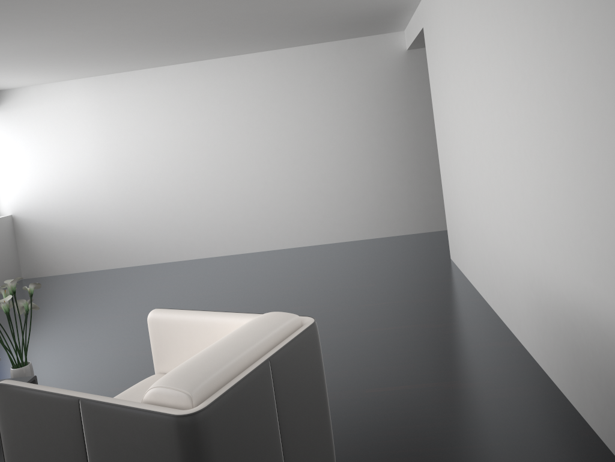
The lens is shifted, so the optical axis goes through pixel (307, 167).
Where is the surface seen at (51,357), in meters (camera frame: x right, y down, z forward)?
(-1.89, 1.40, 3.91)

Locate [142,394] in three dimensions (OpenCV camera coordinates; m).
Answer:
(-0.68, 0.94, 2.20)

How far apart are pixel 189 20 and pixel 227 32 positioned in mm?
703

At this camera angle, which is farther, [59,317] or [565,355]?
[59,317]

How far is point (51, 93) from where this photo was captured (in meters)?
6.85

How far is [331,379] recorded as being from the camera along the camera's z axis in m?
2.95

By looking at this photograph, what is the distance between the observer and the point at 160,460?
145 cm

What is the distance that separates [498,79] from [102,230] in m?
5.64

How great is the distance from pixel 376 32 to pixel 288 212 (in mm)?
2465

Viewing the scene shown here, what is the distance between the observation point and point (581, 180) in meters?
1.99

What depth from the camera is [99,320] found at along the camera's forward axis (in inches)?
184

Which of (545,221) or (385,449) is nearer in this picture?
(385,449)

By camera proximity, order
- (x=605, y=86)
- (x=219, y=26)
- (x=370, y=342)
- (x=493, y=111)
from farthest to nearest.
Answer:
(x=219, y=26) > (x=370, y=342) > (x=493, y=111) > (x=605, y=86)

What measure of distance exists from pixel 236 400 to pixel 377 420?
119 cm

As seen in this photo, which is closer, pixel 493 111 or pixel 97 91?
pixel 493 111

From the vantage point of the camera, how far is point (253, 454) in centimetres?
159

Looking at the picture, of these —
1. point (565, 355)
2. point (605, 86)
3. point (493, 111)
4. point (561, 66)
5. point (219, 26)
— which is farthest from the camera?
point (219, 26)

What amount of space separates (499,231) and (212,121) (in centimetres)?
432

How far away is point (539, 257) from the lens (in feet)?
8.49

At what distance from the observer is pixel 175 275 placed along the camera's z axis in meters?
6.08

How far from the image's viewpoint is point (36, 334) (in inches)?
177

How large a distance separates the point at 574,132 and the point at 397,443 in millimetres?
1482

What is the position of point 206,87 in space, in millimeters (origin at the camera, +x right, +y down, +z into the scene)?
(-1281, -1010, 6695)
